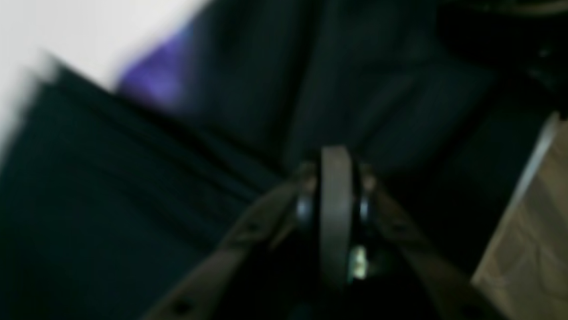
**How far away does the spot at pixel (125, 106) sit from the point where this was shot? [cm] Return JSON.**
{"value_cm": 16.6}

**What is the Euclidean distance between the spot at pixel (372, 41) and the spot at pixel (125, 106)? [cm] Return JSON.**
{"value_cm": 12.8}

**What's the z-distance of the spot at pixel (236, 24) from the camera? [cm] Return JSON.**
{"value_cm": 18.3}

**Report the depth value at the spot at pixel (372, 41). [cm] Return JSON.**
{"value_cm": 20.0}

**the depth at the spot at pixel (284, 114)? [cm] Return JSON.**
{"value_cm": 18.5}

